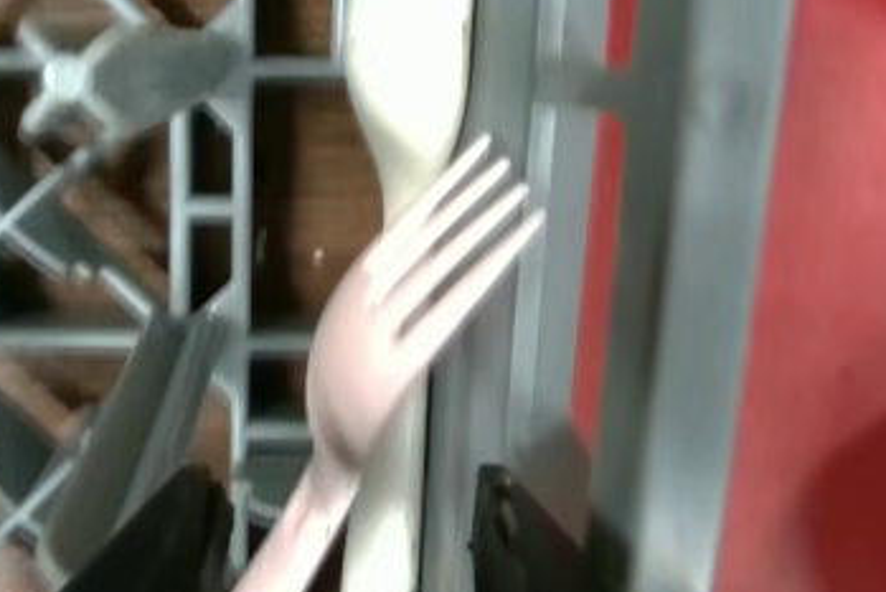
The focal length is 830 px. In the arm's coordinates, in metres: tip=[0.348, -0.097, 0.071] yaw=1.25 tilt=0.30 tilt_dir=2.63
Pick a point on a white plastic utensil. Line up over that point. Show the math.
White plastic utensil: at (417, 280)
Going straight down, the gripper lands at: (324, 330)
Offset right in the image ≈ 0.012 m
Offset up in the image ≈ 0.022 m
Image right, in the arm's axes = (cos(yaw), sin(yaw)) = (cos(1.25), sin(1.25)) = (0.315, 0.949)
Image up, in the arm's axes = (-sin(yaw), cos(yaw)) = (-0.949, 0.315)
Move = offset right · image right + offset up · image up = 0.012 · (0.315, 0.949) + 0.022 · (-0.949, 0.315) = (-0.017, 0.018) m
Target = tip + move = (0.348, -0.097) + (-0.017, 0.018) = (0.331, -0.079) m
Length of the move = √((-0.017)² + 0.018²) = 0.025 m
Lined up before the move (within 0.02 m)? 0.025 ≥ 0.02, so no
